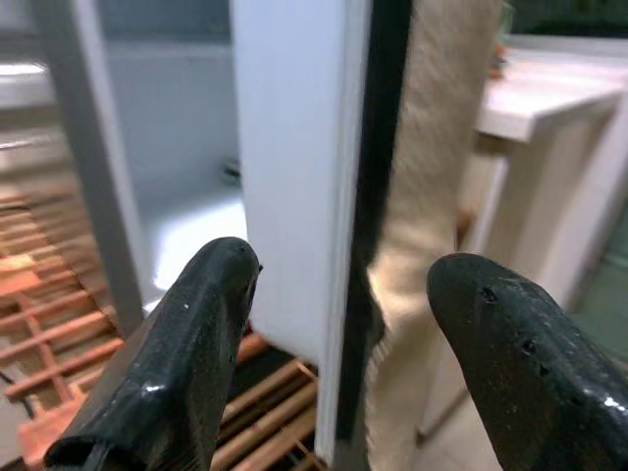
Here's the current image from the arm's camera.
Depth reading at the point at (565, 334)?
6.2 cm
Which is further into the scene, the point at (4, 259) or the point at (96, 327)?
The point at (4, 259)
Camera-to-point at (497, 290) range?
7.3 cm
